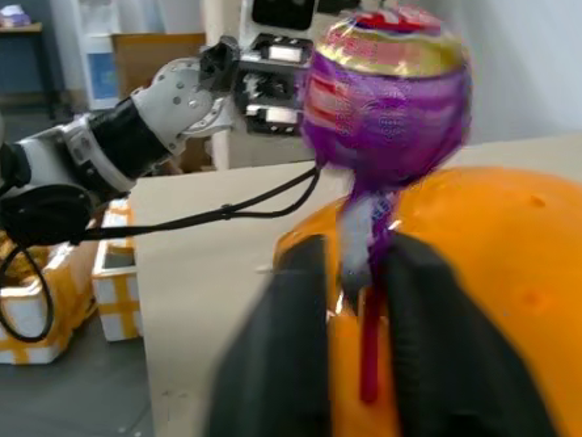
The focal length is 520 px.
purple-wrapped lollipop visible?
yes

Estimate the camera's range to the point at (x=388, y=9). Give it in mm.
91 mm

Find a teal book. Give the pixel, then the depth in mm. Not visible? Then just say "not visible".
not visible

